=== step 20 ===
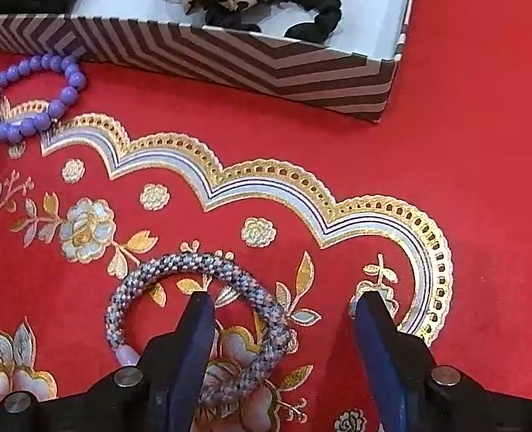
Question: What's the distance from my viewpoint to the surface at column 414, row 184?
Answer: The depth is 14.2 centimetres.

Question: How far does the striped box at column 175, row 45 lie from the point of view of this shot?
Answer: 14.5 centimetres or so.

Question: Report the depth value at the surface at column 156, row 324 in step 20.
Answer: Looks like 13.2 centimetres.

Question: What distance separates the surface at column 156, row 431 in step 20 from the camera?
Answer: 6.5 centimetres from the camera.

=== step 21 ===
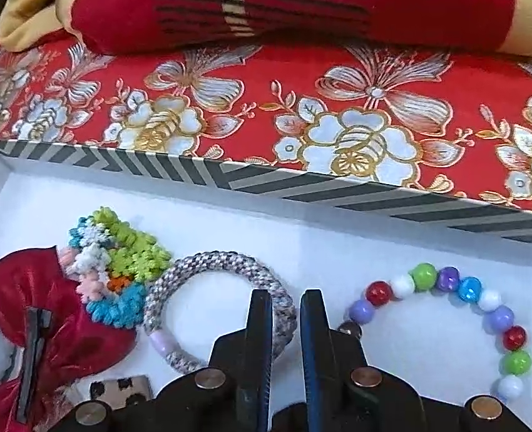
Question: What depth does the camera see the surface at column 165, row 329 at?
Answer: The camera is 15.3 centimetres from the surface at column 165, row 329.

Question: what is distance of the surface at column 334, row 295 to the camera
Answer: Depth: 14.3 centimetres.

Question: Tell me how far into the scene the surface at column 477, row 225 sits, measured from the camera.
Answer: 12.0 centimetres or so.

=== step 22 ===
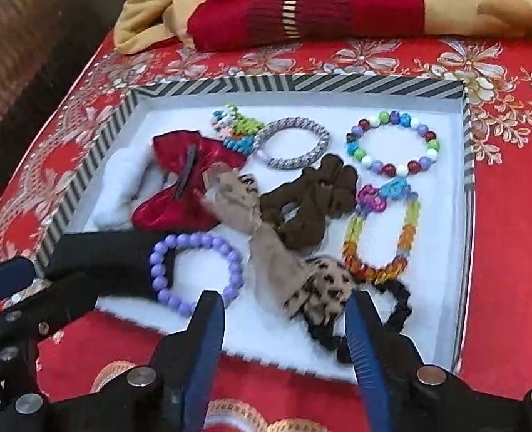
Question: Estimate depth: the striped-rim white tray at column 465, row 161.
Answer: It's 23.6 centimetres away.

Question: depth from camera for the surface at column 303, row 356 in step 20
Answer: 12.4 centimetres from the camera.

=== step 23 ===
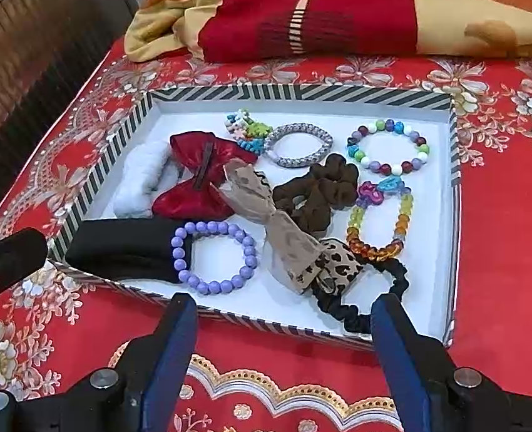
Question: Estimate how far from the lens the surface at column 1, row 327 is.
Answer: Looks like 32.7 centimetres.

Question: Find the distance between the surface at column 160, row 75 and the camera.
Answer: About 50.5 centimetres from the camera.

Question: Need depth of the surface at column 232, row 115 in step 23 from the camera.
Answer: Around 36.9 centimetres.

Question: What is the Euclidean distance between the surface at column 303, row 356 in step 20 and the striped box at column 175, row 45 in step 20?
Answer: Roughly 12.9 centimetres in a straight line.

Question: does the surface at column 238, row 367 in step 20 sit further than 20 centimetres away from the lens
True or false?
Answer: False.

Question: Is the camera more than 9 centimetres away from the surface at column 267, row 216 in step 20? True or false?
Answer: True.

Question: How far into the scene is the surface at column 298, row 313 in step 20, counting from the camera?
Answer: Depth: 12.9 centimetres.

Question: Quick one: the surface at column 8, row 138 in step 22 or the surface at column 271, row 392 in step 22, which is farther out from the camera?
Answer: The surface at column 8, row 138 in step 22 is deeper.

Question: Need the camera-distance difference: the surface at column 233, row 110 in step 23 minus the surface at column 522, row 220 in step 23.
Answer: The gap is 14.4 centimetres.

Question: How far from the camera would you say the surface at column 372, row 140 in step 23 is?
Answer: About 34.2 centimetres from the camera.

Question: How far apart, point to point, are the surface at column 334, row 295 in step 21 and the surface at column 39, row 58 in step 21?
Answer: About 31.9 centimetres apart.

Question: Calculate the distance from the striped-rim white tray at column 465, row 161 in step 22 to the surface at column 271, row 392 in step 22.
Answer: Just about 19.8 centimetres.

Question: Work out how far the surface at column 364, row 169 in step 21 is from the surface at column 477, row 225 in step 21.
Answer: Close to 5.9 centimetres.

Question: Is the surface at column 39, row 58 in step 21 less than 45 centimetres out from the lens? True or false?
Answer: True.

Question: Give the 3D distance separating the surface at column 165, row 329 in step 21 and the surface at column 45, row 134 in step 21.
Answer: My estimate is 16.9 centimetres.

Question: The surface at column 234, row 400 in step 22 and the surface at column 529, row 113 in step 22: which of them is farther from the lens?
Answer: It's the surface at column 529, row 113 in step 22.

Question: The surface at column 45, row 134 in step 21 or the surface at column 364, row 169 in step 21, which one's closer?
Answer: The surface at column 364, row 169 in step 21 is the nearer one.

